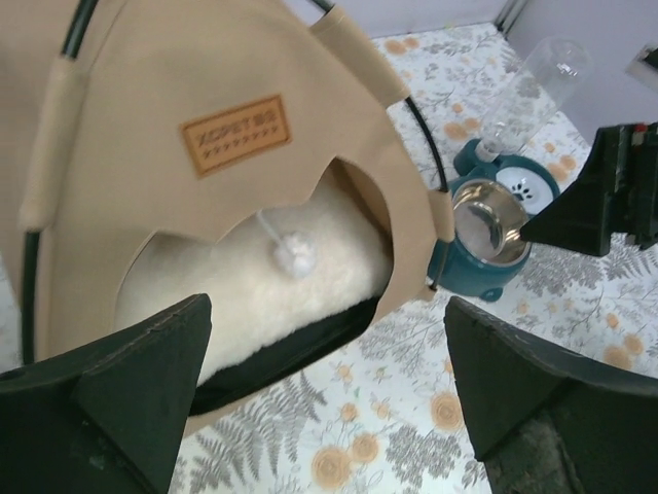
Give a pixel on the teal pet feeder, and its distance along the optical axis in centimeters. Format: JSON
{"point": [494, 221], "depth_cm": 54.9}
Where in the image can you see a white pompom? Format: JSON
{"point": [293, 252]}
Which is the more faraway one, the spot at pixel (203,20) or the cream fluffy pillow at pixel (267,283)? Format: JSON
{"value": "cream fluffy pillow at pixel (267,283)"}
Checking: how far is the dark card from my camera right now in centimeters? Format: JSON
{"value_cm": null}
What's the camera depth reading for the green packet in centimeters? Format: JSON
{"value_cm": null}
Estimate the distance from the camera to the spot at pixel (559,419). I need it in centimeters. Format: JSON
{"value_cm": 7.4}
